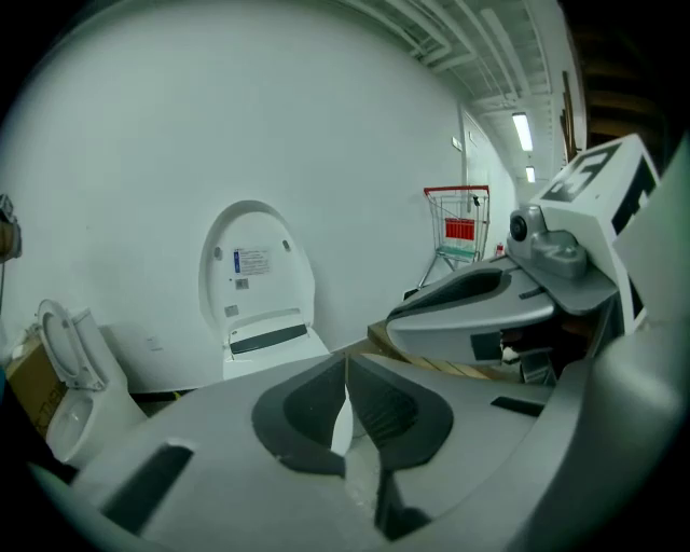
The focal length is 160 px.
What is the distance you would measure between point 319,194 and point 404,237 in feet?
2.119

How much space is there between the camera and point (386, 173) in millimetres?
885

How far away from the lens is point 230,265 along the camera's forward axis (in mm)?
535

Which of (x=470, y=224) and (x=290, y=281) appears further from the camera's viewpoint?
(x=470, y=224)

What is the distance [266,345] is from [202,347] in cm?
43.4

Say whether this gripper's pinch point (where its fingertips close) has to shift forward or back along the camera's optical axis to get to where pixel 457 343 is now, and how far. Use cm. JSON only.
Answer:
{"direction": "back", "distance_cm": 4.6}

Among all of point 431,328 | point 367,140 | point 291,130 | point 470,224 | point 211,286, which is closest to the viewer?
point 431,328

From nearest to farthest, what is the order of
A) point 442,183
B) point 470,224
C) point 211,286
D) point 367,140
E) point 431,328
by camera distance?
point 431,328, point 211,286, point 367,140, point 470,224, point 442,183

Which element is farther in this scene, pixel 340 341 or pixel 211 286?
pixel 340 341

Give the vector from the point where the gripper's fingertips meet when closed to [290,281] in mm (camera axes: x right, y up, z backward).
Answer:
(-242, 17, -553)

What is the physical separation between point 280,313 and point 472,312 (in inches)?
27.22

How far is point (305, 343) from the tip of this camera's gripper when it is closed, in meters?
0.589

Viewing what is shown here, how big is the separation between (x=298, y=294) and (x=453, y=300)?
63.7 cm

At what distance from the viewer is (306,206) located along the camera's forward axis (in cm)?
71.3

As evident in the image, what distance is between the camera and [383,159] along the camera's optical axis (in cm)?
85.0

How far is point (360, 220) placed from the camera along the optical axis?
87.3 cm

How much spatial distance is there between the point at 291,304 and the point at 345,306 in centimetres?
37.6

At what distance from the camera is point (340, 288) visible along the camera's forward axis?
0.912 m

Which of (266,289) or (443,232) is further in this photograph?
(443,232)

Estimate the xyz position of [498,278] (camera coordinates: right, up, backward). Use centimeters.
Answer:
(10.6, -0.4, -8.9)

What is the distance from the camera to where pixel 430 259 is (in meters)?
1.289

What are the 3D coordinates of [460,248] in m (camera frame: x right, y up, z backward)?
(0.895, 0.194, -1.123)

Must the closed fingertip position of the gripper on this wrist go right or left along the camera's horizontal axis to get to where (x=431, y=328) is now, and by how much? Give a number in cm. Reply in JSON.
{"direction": "right", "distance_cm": 3.4}

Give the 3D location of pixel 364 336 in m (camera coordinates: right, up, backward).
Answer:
(0.131, -0.454, -1.114)

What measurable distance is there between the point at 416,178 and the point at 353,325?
1.111 metres

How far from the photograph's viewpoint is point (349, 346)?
3.499ft

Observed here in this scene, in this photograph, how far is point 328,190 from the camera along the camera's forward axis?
2.443 feet
